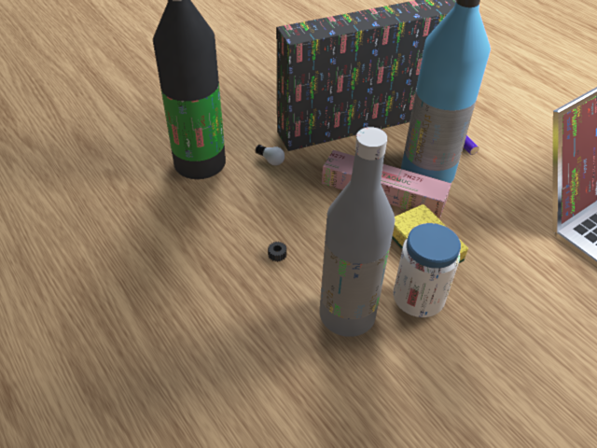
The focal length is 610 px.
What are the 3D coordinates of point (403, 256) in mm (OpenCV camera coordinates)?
(131, 40, 772)

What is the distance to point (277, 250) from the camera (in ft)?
2.936

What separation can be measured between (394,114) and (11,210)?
65.6cm

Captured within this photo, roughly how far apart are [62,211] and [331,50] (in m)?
0.485

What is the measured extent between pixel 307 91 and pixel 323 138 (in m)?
0.111

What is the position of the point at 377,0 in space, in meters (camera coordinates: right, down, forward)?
(0.181, -0.515, 1.418)

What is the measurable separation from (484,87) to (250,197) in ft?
1.743

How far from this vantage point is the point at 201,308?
825 mm

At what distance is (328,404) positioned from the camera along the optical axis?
2.411 feet

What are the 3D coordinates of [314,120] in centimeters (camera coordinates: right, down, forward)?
(2.7, -17.2, 102.2)

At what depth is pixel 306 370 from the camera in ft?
2.512

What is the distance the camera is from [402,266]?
78.1 cm

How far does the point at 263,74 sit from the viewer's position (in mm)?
1208

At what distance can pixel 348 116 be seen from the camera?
104.3 cm

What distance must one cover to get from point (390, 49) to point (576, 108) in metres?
0.290

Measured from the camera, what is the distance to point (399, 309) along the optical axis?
32.75 inches

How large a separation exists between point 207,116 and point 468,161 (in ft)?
1.459

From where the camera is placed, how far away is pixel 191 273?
866 mm
